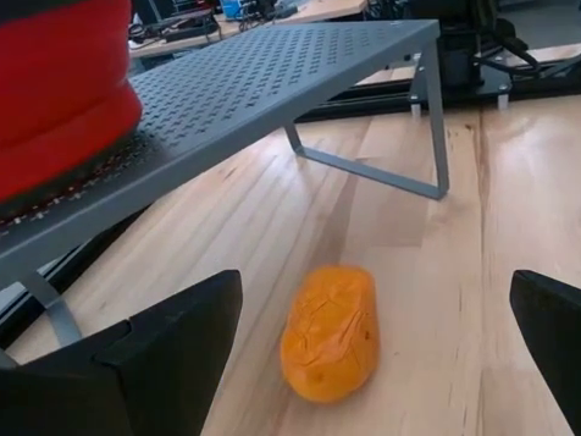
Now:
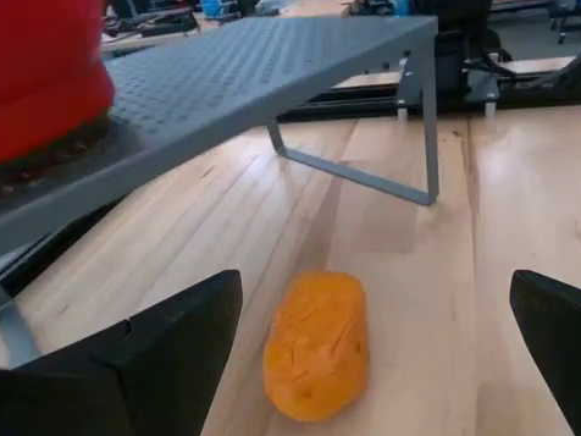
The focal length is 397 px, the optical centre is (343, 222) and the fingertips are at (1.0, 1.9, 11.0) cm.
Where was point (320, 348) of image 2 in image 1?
[330, 337]
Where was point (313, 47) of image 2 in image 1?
[319, 55]
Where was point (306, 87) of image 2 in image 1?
[311, 97]
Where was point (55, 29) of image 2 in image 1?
[90, 63]
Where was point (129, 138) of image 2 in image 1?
[155, 152]
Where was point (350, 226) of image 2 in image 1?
[365, 222]
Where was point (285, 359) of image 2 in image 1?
[299, 346]
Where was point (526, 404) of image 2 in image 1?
[527, 385]
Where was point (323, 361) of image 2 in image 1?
[333, 348]
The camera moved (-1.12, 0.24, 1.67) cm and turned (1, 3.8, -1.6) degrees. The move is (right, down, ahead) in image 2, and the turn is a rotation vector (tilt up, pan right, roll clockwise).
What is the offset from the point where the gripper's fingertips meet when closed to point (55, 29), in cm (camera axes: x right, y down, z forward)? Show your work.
Match in image 1: (90, 63)
Lens distortion: small
Corrected for the turn = (90, 63) rotated by (-1, -3.8, 1.6) degrees = (58, 56)
Disparity in y = 56 − 29 = 27 px
Pixels from centre = 56 − 222 = -166 px
Depth = (focal length × move down − pixels from centre × move ahead) / disparity = (397 × 0.24 − (-166) × 1.67) / 27 = (95.28 − (-277.22)) / 27 = 372.5 / 27 = 13.8 cm
Right of the camera ≈ -10.2 cm
Down from the camera ≈ -6.8 cm
Offset = (right, down, depth) − fingertips = (-10.2, -6.8, 13.8) − (1.0, 1.9, 11.0) = (-11.2, -8.7, 2.8) cm
If I closed now, would that point be between the fingertips? no
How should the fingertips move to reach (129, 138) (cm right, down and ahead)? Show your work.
Match in image 1: (155, 152)
Lens distortion: small
Corrected for the turn = (155, 152) rotated by (-1, -3.8, 1.6) degrees = (124, 151)
Disparity in y = 151 − 138 = 13 px
Pixels from centre = 151 − 222 = -71 px
Depth = (focal length × move down − pixels from centre × move ahead) / disparity = (397 × 0.24 − (-71) × 1.67) / 13 = (95.28 − (-118.57)) / 13 = 213.85 / 13 = 16.4 cm
Right of the camera = (x − centre x) × depth / focal length = (129 − 343) × 16.4 / 397 = -8.8 cm
Down from the camera = (y − centre y) × depth / focal length = (138 − 222) × 16.4 / 397 = -3.5 cm
Offset = (right, down, depth) − fingertips = (-8.8, -3.5, 16.4) − (1.0, 1.9, 11.0) = (-9.8, -5.4, 5.4) cm
If I closed now, would that point be between the fingertips? no
